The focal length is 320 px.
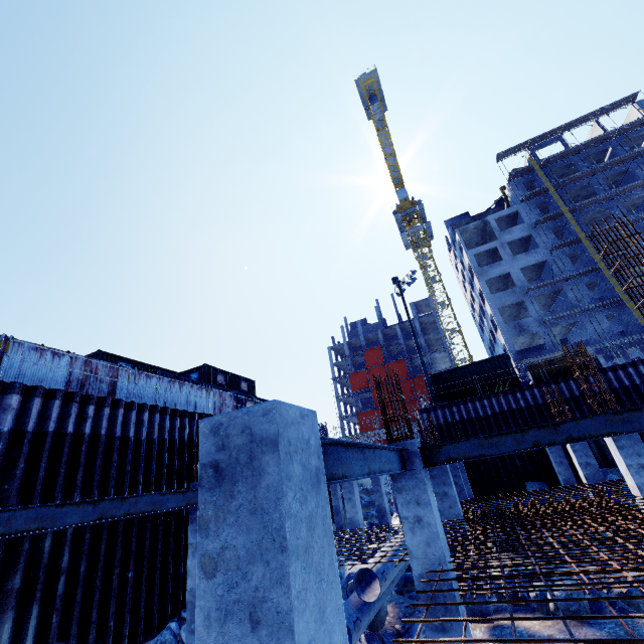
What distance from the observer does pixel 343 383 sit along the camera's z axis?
7206 centimetres

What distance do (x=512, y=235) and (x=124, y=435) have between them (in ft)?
148

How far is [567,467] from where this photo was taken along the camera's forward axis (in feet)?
54.3

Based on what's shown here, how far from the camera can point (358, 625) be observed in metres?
7.23

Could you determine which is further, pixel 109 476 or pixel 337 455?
pixel 109 476

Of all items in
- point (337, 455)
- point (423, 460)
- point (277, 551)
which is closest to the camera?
point (277, 551)

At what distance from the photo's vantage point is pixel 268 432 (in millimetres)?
1954

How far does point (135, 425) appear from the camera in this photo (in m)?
11.6

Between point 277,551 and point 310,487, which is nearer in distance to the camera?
point 277,551

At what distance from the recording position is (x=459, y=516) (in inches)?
376

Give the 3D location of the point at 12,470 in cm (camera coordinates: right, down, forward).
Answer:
(-786, 377, 818)

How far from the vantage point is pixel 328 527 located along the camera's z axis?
6.97ft

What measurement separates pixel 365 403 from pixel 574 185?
164 ft

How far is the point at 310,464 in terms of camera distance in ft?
7.11

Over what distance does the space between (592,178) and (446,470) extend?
1821 inches

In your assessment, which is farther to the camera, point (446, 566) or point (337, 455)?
point (446, 566)

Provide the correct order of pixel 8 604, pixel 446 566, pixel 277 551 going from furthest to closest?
pixel 8 604 → pixel 446 566 → pixel 277 551

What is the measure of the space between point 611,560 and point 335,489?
78.2 ft

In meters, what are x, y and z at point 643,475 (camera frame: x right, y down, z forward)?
(8.25, 3.94, 8.27)

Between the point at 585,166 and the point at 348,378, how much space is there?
50.6 meters

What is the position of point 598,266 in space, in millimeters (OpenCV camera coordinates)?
(29139, -5891, 33969)

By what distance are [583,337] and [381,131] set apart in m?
42.5

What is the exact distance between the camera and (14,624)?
743 centimetres
